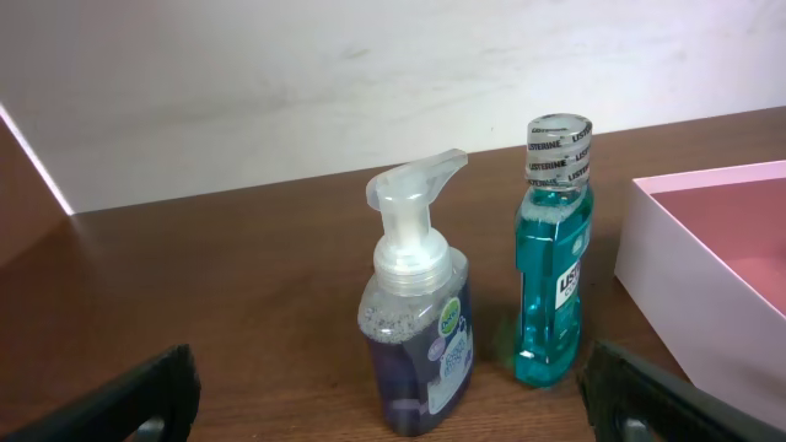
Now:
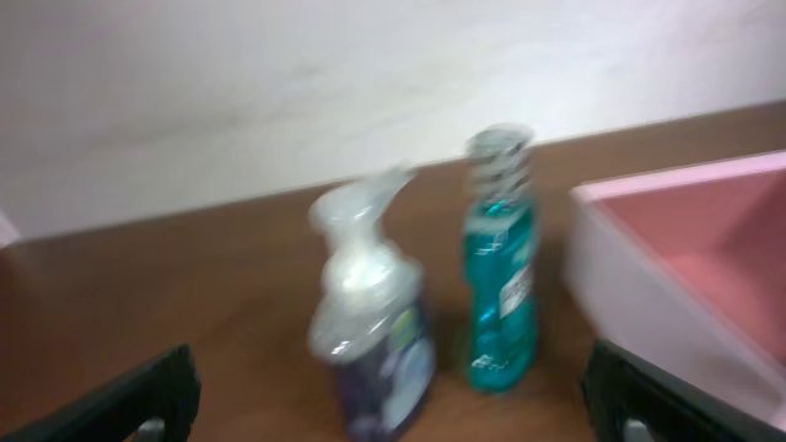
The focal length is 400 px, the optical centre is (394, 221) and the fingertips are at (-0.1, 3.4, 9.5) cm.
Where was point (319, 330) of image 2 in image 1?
[369, 310]
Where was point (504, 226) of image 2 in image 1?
[562, 215]
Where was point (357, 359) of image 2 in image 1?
[405, 341]
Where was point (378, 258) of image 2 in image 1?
[430, 242]
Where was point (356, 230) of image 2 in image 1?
[411, 211]
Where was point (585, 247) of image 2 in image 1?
[643, 243]
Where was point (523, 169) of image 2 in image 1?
[586, 157]
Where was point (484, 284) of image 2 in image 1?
[535, 275]
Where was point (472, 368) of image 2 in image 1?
[515, 361]
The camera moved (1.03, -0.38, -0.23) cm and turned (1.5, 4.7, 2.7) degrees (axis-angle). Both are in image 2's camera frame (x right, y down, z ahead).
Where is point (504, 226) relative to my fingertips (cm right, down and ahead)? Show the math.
In image 1: (562, 215)
Lens distortion: small
With the camera's turn undone = (562, 215) rotated by (-1.5, -4.7, -2.7) degrees = (524, 219)
Disparity in x = 524 - 504 = 20 px
Pixels from centre = 524 - 394 = 130 px
Depth = (focal length × move right - pixels from centre × move ahead) / disparity = (400 × 1.03 - 130 × (-0.23)) / 20 = (412 - (-29.9)) / 20 = 441.9 / 20 = 22.1 cm
Right of the camera = (x - centre x) × depth / focal length = (504 - 394) × 22.1 / 400 = 6.1 cm
Down from the camera = (y - centre y) × depth / focal length = (226 - 221) × 22.1 / 400 = 0.3 cm
Offset = (right, down, depth) - fingertips = (6.1, 0.3, 22.1) - (-0.1, 3.4, 9.5) = (6.2, -3.1, 12.6) cm
Between the fingers? no
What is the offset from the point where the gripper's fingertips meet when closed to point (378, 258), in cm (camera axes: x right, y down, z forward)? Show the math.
In image 1: (430, 242)
Lens distortion: small
With the camera's turn undone = (430, 242) rotated by (-1.5, -4.7, -2.7) degrees = (398, 251)
Disparity in x = 398 - 378 = 20 px
Pixels from centre = 398 - 394 = 4 px
Depth = (focal length × move right - pixels from centre × move ahead) / disparity = (400 × 1.03 - 4 × (-0.23)) / 20 = (412 - (-0.92)) / 20 = 412.92 / 20 = 20.6 cm
Right of the camera = (x - centre x) × depth / focal length = (378 - 394) × 20.6 / 400 = -0.8 cm
Down from the camera = (y - centre y) × depth / focal length = (258 - 221) × 20.6 / 400 = 1.9 cm
Offset = (right, down, depth) - fingertips = (-0.8, 1.9, 20.6) - (-0.1, 3.4, 9.5) = (-0.7, -1.5, 11.1) cm
Between the fingers? no
